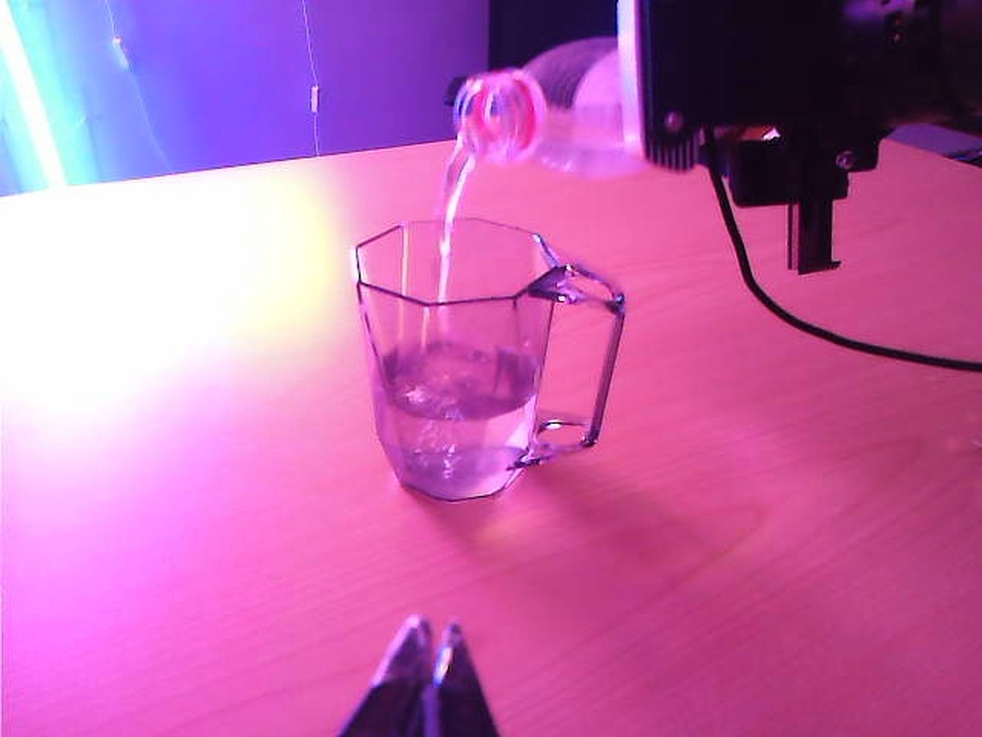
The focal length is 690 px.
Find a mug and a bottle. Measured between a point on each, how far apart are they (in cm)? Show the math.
Mug: at (458, 303), depth ≈ 24.0 cm
Bottle: at (554, 114), depth ≈ 28.5 cm
Offset across the image ≈ 8.9 cm
Depth offset = 28.5 - 24.0 = 4.5 cm
Distance = sqrt(offset across the image^2 + depth offset^2) = sqrt(8.9^2 + 4.5^2) = 10.0 cm
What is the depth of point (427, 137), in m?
2.096
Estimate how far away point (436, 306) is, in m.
0.242
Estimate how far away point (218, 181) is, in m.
0.652
